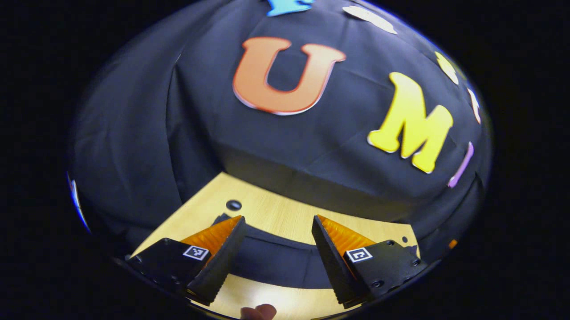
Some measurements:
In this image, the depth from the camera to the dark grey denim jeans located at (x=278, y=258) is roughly 301 mm.
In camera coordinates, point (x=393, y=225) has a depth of 527 mm.
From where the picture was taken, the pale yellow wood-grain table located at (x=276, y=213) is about 472 mm away.
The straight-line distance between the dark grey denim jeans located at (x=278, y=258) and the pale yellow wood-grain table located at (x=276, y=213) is 193 mm.
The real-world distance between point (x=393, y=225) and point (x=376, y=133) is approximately 603 mm.
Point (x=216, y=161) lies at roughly 534 mm from the camera.
